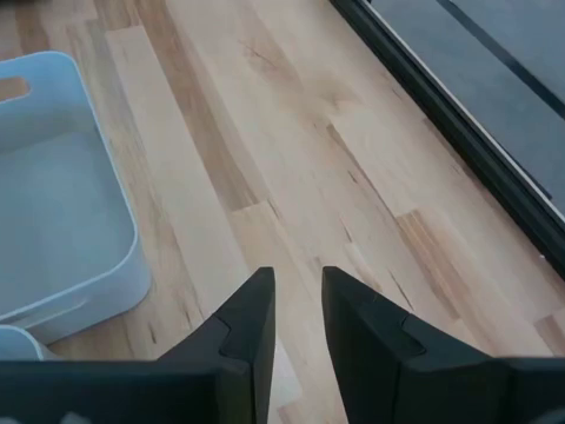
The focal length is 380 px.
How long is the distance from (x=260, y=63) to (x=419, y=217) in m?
0.231

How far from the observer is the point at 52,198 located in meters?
0.306

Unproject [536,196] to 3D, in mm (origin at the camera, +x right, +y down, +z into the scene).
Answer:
(215, -13, 333)

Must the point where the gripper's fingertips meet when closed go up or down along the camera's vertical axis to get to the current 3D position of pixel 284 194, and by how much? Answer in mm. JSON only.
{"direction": "up", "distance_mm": 34}

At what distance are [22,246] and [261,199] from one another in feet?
0.632

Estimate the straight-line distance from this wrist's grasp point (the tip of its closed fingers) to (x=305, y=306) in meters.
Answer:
0.184

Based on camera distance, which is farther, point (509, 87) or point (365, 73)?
point (509, 87)

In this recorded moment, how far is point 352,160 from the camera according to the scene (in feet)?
1.168

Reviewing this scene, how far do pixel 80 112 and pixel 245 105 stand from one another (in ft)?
0.497

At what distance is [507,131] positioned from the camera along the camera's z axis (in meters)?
1.626

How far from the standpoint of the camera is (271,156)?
351 mm

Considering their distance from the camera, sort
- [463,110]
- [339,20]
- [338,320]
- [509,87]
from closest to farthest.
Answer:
1. [338,320]
2. [463,110]
3. [339,20]
4. [509,87]

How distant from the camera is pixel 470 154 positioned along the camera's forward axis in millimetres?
363

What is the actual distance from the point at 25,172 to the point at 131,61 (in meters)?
0.162

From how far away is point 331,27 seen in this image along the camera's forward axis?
452 millimetres

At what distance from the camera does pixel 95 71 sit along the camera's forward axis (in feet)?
1.266

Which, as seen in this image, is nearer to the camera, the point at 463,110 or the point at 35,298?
the point at 35,298

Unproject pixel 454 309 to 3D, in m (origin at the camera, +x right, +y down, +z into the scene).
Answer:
(0.131, 0.074, 0.296)

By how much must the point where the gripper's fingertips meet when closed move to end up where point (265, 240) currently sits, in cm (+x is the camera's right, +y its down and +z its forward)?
(-1.9, 0.4, 19.9)

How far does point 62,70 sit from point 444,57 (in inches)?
75.39

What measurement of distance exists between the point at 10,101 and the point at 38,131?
0.116 ft

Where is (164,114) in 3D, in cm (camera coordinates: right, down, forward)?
(-11.5, -9.4, 36.4)

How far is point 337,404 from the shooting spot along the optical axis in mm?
255

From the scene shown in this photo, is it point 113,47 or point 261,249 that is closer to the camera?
point 261,249

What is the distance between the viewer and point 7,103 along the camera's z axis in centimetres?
29.2

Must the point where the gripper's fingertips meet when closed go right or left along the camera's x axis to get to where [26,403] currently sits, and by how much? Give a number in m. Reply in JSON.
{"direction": "left", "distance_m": 0.029}

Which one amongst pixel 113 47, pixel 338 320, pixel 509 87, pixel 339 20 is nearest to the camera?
pixel 338 320
